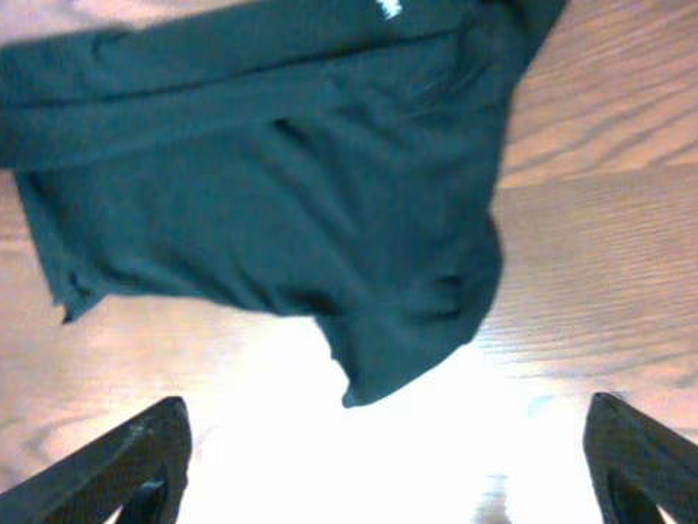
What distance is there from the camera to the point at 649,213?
35.9cm

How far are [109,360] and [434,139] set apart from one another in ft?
1.338

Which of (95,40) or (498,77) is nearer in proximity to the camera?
(498,77)

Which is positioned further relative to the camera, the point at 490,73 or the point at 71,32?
the point at 71,32

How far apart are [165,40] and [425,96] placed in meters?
0.268

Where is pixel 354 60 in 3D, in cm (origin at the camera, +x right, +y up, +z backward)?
(0.5, 17.8, -41.6)

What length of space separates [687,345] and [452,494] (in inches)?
9.32

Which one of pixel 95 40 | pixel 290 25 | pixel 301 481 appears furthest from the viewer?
pixel 95 40

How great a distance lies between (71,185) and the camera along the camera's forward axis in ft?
1.700

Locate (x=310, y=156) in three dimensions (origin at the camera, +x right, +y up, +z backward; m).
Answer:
(-0.035, 0.097, -0.438)

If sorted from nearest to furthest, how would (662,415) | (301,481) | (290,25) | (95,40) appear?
1. (662,415)
2. (290,25)
3. (301,481)
4. (95,40)

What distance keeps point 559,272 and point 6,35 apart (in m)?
0.616

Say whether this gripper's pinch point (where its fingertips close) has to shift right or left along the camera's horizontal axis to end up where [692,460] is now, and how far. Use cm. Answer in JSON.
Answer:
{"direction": "right", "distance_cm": 4.3}

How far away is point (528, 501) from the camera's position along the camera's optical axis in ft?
1.322

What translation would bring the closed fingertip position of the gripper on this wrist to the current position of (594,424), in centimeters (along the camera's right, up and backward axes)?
(4.2, 0.2, 0.5)

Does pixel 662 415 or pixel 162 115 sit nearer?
pixel 662 415

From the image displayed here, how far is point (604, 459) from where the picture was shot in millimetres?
85

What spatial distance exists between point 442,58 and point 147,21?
0.984 feet

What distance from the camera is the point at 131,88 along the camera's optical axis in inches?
19.26

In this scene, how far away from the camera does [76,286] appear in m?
0.524

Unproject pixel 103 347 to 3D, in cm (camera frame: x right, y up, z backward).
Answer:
(-26.0, -9.1, -52.2)

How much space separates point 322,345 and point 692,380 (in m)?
0.315

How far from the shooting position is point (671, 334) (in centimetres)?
36.0

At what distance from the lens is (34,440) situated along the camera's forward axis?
56.1cm

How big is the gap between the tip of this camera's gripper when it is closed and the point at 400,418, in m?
0.357

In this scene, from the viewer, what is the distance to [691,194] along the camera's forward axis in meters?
0.349

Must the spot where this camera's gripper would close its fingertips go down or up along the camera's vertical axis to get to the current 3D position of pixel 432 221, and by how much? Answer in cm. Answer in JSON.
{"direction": "up", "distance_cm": 6.9}
